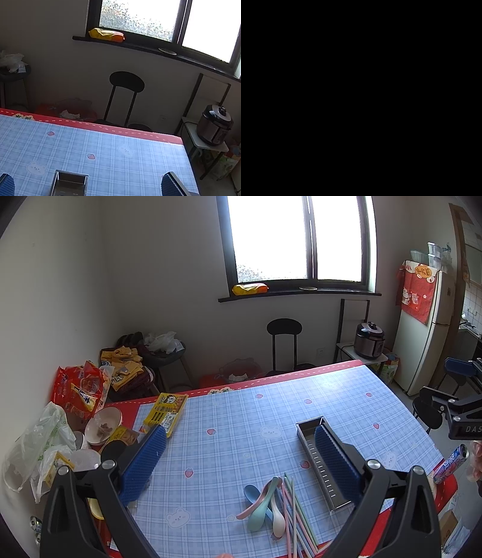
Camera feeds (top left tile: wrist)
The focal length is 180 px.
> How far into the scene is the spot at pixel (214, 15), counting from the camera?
The camera is separated from the spot at pixel (214, 15) by 1321 millimeters.
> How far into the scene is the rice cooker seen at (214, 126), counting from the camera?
The camera is separated from the rice cooker seen at (214, 126) by 1229 millimeters.
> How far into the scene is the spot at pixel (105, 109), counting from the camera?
The camera is separated from the spot at pixel (105, 109) by 1528 millimeters.
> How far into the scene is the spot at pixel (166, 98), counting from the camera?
The camera is separated from the spot at pixel (166, 98) by 1521 millimeters.
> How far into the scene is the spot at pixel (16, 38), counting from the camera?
The camera is separated from the spot at pixel (16, 38) by 1189 millimeters.
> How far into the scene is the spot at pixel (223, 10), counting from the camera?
The camera is separated from the spot at pixel (223, 10) by 1299 millimeters.
